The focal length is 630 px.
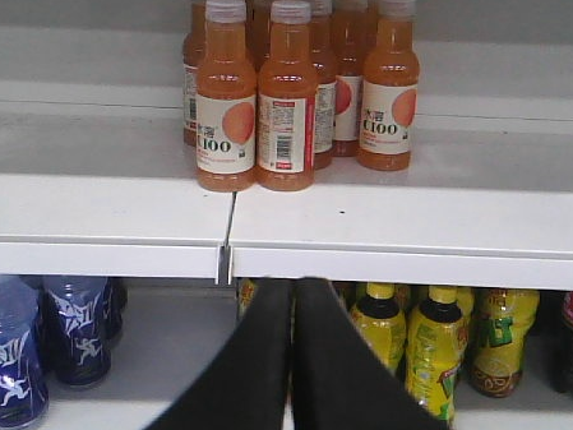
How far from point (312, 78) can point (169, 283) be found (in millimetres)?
508

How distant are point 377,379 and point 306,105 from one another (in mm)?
576

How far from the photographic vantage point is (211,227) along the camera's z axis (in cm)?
60.9

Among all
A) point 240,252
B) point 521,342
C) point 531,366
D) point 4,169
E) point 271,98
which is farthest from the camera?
point 531,366

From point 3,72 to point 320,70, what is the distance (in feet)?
1.497

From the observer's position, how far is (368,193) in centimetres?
69.0

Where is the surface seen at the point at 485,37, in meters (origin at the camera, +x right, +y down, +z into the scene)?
(0.267, -0.238, 0.835)

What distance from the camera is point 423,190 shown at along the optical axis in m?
0.702

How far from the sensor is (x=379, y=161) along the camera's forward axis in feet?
2.427

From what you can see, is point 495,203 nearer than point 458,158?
Yes

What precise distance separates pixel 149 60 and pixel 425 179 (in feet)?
1.318

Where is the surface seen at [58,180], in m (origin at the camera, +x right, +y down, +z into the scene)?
(-0.247, -0.038, 0.688)

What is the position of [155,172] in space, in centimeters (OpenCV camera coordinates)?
(-14.9, -4.8, 71.5)

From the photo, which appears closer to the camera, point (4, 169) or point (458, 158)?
point (4, 169)

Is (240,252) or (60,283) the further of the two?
(60,283)

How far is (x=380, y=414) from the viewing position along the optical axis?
0.246 ft

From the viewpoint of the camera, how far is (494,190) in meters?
0.708

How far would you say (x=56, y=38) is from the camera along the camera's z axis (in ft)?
2.732

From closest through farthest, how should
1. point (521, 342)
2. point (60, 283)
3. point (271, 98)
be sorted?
point (271, 98) → point (60, 283) → point (521, 342)

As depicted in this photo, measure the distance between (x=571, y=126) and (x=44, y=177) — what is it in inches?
27.32

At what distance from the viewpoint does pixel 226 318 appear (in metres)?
0.970

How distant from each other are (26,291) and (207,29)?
354 mm

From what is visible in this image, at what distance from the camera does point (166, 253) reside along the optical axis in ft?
1.911
